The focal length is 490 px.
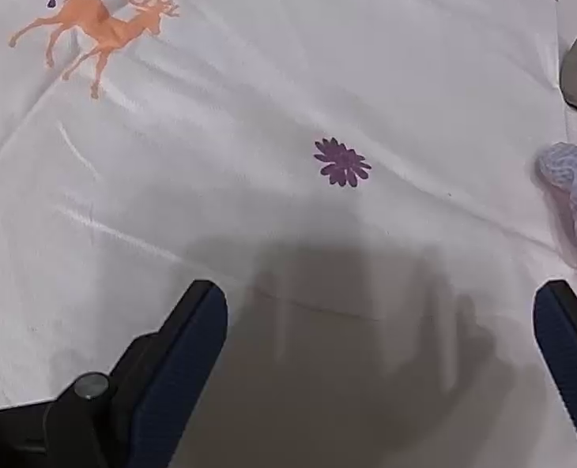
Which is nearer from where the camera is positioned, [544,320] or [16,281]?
[544,320]

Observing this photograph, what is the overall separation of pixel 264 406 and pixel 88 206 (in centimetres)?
8.7

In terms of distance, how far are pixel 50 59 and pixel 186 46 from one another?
0.062 metres

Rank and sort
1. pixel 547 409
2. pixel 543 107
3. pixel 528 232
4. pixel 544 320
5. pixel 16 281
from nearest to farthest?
1. pixel 544 320
2. pixel 16 281
3. pixel 547 409
4. pixel 528 232
5. pixel 543 107

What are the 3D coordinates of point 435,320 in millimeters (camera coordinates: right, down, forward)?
(54, 33, 175)

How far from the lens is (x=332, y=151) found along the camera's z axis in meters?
0.198

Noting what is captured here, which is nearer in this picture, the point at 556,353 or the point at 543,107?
the point at 556,353

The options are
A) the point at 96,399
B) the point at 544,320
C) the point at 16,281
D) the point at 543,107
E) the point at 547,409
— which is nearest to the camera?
the point at 96,399

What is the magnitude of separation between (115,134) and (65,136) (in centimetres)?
2.0

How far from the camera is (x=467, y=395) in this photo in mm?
163

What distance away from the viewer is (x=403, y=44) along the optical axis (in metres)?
0.244

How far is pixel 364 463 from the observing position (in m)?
0.144

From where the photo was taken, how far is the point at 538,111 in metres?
0.253

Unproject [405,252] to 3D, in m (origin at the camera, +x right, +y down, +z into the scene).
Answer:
(0.045, 0.007, 0.185)

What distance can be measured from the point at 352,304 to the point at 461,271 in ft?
0.168

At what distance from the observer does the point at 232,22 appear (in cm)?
21.5

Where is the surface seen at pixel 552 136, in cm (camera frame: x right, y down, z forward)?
(15.2, -5.4, 24.6)

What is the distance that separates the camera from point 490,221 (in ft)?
0.668

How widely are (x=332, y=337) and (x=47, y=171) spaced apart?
0.115m

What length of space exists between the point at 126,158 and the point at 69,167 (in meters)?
0.022

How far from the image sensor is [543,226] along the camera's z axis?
21.1cm

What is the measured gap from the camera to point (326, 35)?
22.9cm

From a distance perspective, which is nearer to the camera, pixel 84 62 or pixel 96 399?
pixel 96 399
